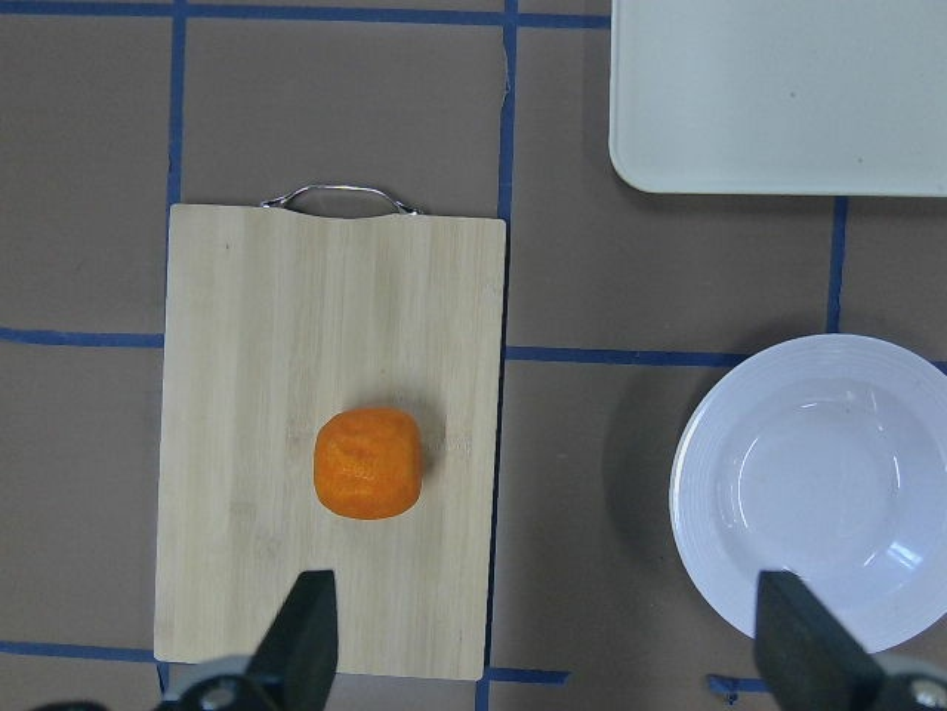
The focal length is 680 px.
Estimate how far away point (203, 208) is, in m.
0.50
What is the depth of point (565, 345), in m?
0.50
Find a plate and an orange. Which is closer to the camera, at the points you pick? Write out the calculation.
Plate: pixel (810, 473), depth ≈ 49.6 cm
Orange: pixel (366, 458), depth ≈ 43.6 cm
Compare the depths: 43.6 < 49.6
Closer: orange
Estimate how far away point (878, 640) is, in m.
0.47
